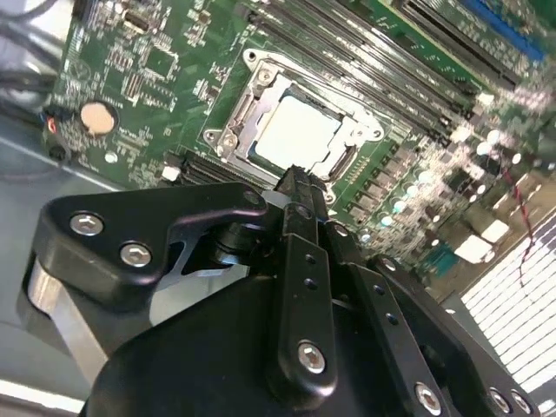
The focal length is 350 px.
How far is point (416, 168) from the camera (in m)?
0.241
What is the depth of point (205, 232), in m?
0.105
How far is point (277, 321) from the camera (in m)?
0.068
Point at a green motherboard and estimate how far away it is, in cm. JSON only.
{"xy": [165, 82], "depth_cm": 20.9}
